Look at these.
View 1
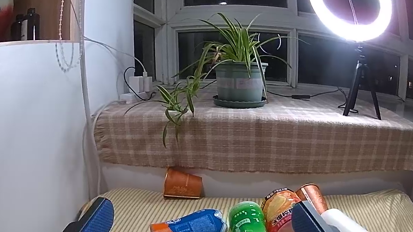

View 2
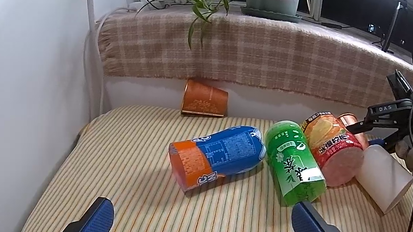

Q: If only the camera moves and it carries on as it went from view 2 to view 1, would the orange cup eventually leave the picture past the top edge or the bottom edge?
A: the bottom edge
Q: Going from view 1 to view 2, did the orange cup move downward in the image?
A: no
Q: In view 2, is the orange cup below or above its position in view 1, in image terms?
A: above
